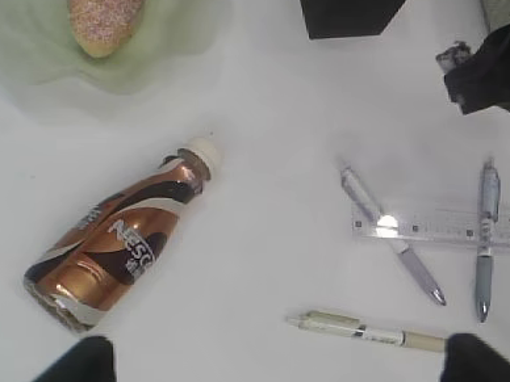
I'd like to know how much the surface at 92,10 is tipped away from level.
38 deg

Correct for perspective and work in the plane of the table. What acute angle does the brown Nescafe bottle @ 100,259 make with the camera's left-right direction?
51 deg

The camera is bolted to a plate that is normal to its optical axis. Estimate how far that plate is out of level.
22 deg

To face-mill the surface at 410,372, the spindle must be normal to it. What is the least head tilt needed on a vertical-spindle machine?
0 deg

